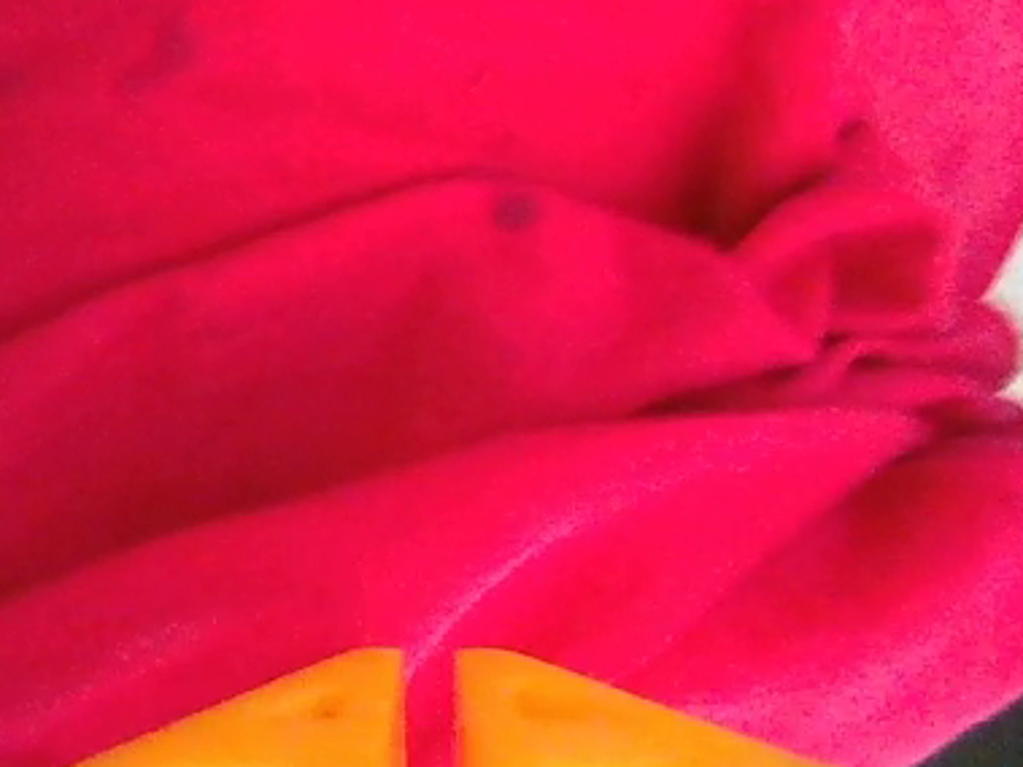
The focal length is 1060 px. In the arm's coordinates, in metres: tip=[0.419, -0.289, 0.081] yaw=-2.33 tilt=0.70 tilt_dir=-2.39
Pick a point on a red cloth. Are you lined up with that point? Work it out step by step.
Red cloth: at (260, 163)
Where the gripper would land if lowered vertically: (170, 458)
Offset right in the image ≈ 0.018 m
Offset up in the image ≈ 0.031 m
Image right, in the arm's axes = (cos(yaw), sin(yaw)) = (cos(-2.33), sin(-2.33)) = (-0.688, -0.725)
Image up, in the arm's axes = (-sin(yaw), cos(yaw)) = (0.725, -0.688)
Move = offset right × image right + offset up × image up = 0.018 × (-0.688, -0.725) + 0.031 × (0.725, -0.688) = (0.010, -0.034) m
Goal = tip + move = (0.419, -0.289) + (0.010, -0.034) = (0.429, -0.323) m
Distance to move = √(0.010² + (-0.034)²) = 0.035 m
Lined up (within 0.02 m)? 0.035 ≥ 0.02, so no
